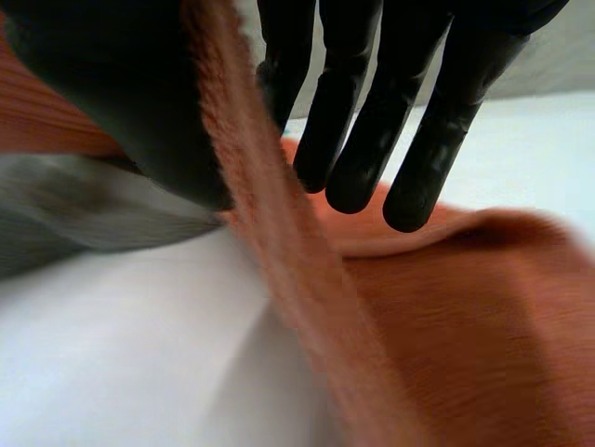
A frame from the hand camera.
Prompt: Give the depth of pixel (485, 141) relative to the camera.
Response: around 37.5 centimeters

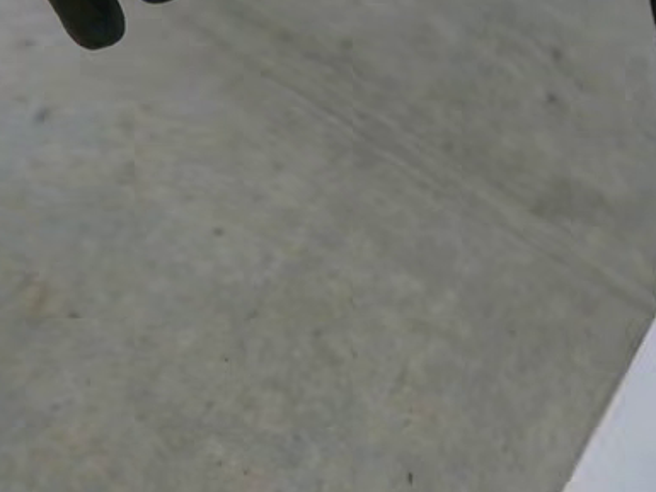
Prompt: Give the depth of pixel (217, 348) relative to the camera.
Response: around 51.0 centimeters

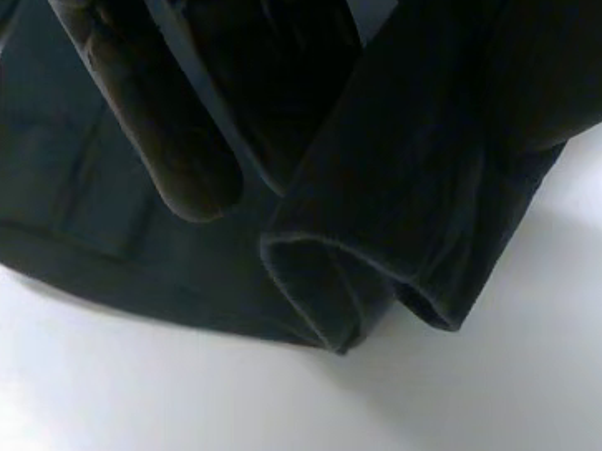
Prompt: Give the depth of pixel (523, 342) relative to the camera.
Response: around 18.1 centimeters

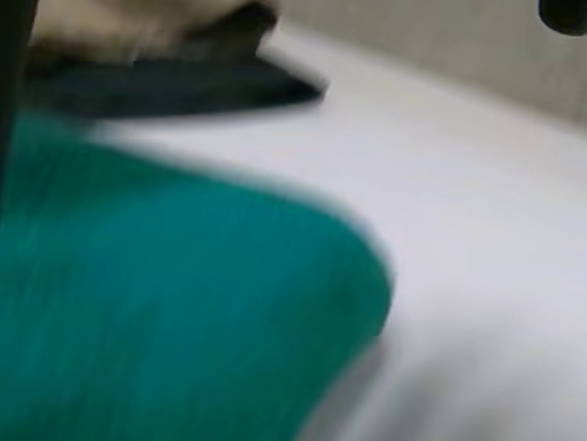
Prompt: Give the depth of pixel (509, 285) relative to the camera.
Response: around 33.6 centimeters

